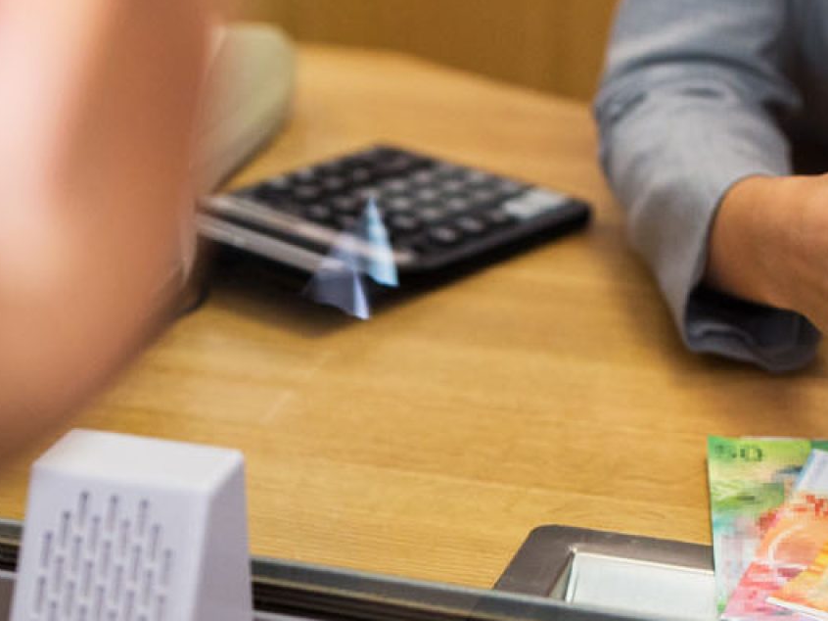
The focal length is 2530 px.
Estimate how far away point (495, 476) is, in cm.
99.7
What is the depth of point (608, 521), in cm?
97.1
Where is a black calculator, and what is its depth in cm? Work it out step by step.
Location: (384, 221)
Opposite edges: (199, 228), (590, 213)
Apparent size = √((590 - 199)² + (228 - 213)²) = 391 px
Actual size ≈ 17.2 cm
Depth = focal length · actual size / apparent size = 2530 · 17.2 / 391 = 111.3 cm
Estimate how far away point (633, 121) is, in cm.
117.3
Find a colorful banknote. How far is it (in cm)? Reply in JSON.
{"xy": [802, 542], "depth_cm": 95.0}
